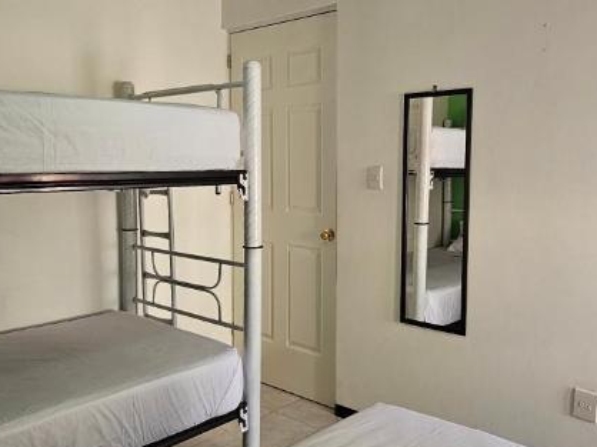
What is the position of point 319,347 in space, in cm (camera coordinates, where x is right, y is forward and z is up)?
(12, 332, -71)

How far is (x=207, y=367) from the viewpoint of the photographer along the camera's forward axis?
2.30 metres

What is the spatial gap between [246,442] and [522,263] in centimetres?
139

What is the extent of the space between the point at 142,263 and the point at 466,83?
75.2 inches

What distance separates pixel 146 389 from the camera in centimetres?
209

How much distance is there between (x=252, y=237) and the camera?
2339 mm

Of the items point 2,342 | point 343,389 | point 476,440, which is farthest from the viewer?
point 343,389

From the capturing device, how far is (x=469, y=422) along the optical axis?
2620 millimetres

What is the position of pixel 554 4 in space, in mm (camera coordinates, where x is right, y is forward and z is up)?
(1018, 2267, 868)

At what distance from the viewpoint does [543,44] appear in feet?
7.57

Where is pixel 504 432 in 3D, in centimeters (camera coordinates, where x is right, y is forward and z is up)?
(90, 251, -90)

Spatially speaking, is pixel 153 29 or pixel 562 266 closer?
pixel 562 266

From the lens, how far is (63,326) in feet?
9.18

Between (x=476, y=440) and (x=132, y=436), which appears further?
(x=132, y=436)

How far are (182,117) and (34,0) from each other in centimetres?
123

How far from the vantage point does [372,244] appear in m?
2.93

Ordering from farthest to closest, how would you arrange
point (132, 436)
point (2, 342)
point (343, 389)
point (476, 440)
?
point (343, 389), point (2, 342), point (132, 436), point (476, 440)

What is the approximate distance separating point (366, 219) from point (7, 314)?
1793 mm

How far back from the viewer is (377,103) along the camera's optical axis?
9.28 ft

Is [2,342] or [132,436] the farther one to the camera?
[2,342]

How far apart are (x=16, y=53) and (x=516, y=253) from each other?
96.7 inches

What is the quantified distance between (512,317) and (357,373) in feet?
3.01

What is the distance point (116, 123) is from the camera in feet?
6.50
